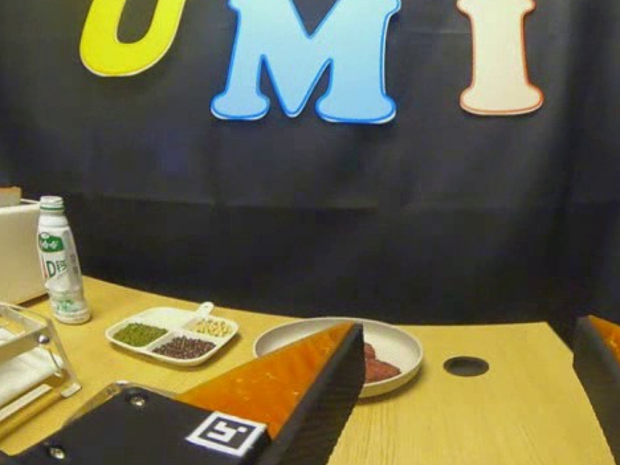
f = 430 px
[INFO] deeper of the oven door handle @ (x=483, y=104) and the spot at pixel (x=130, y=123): not in view
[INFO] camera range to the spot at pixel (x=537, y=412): 0.36 m
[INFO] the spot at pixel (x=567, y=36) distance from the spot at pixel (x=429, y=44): 0.29 m
